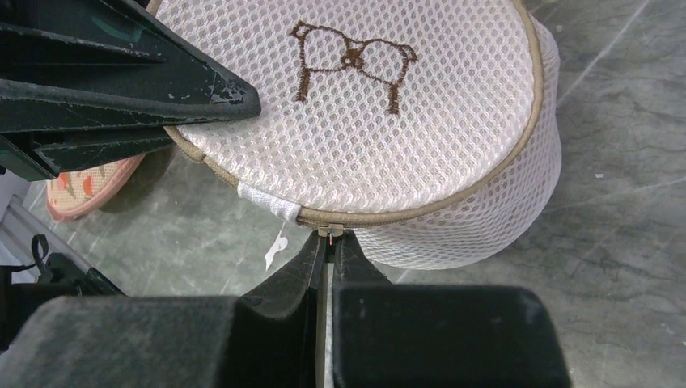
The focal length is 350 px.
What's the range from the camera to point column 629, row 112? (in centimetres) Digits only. 21.2
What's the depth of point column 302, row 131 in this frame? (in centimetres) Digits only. 14.1
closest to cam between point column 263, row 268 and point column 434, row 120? point column 434, row 120
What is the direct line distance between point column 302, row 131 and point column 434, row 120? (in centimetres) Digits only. 5.6
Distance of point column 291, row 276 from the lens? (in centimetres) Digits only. 9.0
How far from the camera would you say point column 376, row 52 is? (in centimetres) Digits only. 15.5
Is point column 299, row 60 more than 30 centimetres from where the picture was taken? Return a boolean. False
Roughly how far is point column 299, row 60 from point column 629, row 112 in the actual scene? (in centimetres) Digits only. 20.2
